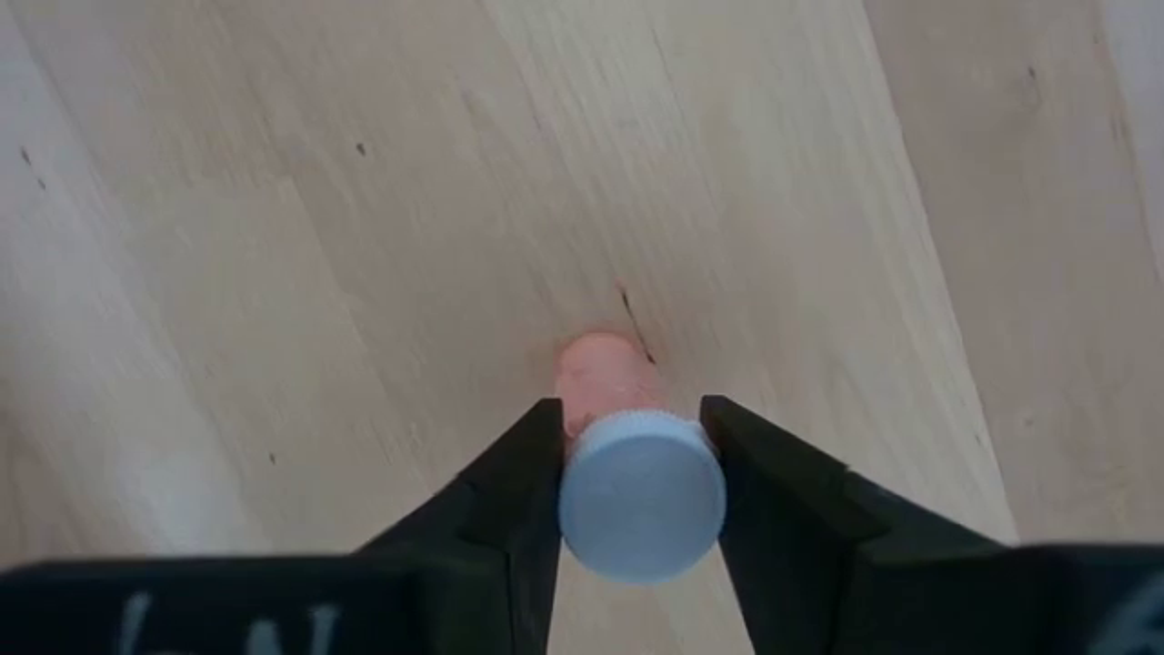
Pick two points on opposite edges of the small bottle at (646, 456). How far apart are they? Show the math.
Physical size ≈ 2.2 cm
Edges: (568, 459), (713, 455)
Size in pixels = √((713 - 568)² + (459 - 455)²) = 145 px
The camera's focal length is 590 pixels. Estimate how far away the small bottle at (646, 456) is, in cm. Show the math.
Distance = focal length × physical size / size in pixels = 590 × 2.2 / 145 = 9.0 cm
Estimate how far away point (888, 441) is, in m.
0.148
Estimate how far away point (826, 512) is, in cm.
6.4
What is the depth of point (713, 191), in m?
0.141
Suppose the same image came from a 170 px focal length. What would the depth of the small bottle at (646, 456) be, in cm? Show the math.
Distance = focal length × physical size / size in pixels = 170 × 2.2 / 145 = 2.6 cm
